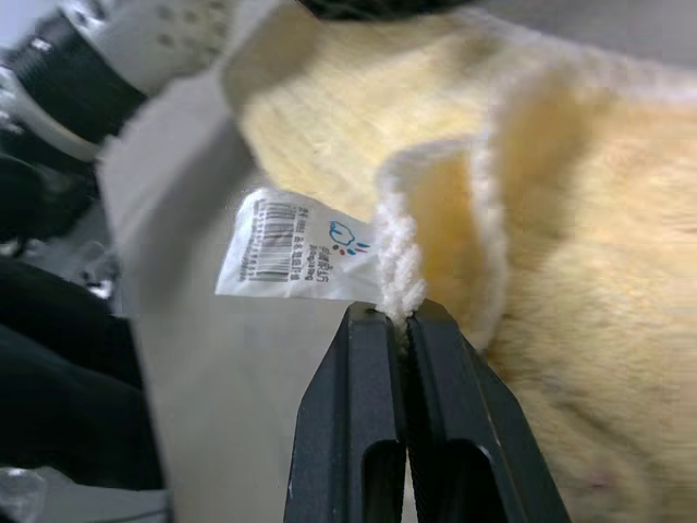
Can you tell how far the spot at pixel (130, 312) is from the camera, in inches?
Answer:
The camera is 9.2in from the spot at pixel (130, 312).
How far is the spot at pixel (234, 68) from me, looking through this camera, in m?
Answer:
0.265m or so.
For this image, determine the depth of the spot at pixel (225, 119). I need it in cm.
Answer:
I'd estimate 25.5cm.
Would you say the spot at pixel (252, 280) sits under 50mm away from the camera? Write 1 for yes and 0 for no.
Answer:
0
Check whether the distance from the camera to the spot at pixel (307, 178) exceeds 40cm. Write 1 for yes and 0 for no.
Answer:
0
